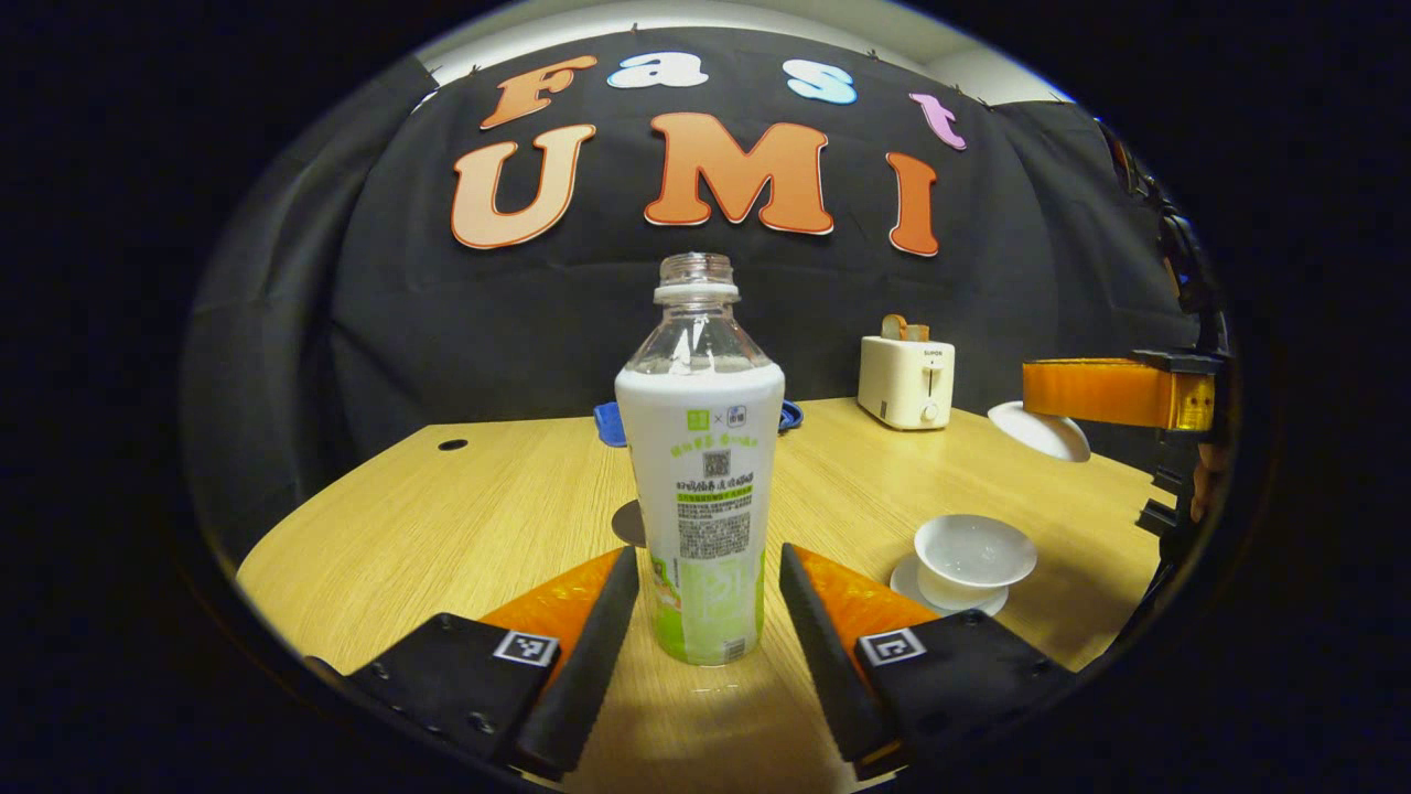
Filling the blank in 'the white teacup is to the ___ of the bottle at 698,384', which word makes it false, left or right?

left

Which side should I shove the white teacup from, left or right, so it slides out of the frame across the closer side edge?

left

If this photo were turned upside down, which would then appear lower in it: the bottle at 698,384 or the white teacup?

the bottle

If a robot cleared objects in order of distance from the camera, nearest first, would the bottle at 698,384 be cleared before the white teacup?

yes

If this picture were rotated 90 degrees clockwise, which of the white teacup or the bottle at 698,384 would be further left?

the white teacup

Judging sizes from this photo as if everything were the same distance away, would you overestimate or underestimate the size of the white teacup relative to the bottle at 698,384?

underestimate

